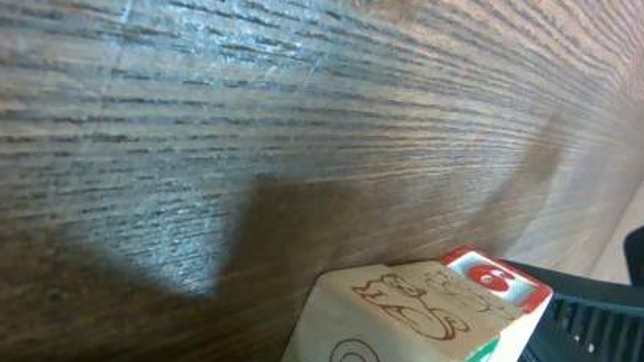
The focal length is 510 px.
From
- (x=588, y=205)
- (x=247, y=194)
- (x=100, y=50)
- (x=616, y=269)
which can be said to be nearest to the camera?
(x=100, y=50)

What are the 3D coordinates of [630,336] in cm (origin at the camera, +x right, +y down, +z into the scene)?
(10.0, 5.1, 17.0)

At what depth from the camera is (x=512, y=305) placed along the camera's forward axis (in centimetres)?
12.5

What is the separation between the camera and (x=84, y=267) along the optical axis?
0.053 m

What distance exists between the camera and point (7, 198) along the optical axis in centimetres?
4.4

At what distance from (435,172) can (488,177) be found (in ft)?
0.138

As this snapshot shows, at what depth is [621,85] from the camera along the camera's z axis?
0.264 metres

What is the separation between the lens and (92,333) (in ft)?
0.191

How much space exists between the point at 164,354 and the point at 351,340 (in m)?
0.035

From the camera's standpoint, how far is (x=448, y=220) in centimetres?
14.5

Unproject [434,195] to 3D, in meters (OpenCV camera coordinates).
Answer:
(0.027, 0.004, 0.128)

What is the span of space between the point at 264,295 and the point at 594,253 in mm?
614

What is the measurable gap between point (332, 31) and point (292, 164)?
0.064ft

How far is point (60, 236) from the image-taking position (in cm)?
5.0

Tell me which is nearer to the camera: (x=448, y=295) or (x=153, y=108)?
(x=153, y=108)

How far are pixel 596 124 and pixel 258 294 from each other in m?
0.229

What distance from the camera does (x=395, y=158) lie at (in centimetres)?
10.2

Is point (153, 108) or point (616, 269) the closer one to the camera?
point (153, 108)

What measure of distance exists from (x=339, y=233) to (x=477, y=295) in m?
0.043

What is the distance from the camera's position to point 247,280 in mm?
79

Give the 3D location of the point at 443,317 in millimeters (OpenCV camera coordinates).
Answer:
(24, 27, 99)

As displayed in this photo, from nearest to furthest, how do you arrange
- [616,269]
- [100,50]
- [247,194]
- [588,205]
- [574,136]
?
[100,50] < [247,194] < [574,136] < [588,205] < [616,269]
